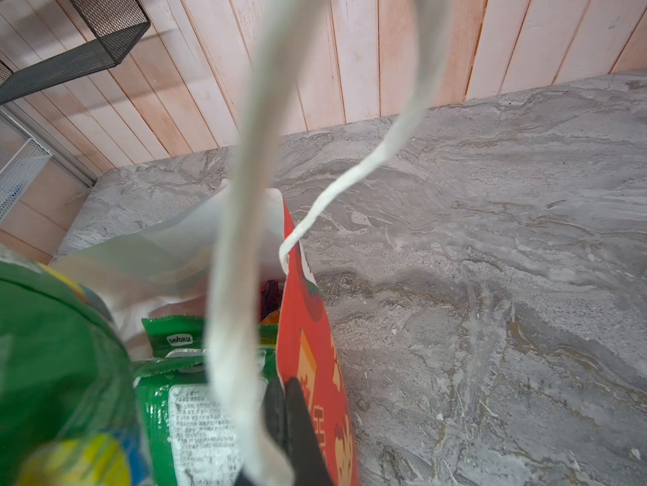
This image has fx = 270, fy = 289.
[INFO] range to the spot at (55, 184) (mm): 595
[INFO] the spot at (521, 252) observed depth (mm): 367
[INFO] depth of the spot at (457, 352) (mm): 325
[INFO] depth difference (the spot at (514, 207) farther than the spot at (460, 388)) (mm): 89
[INFO] the spot at (489, 318) depth (mm): 337
[INFO] estimated depth of the spot at (540, 71) (mm): 477
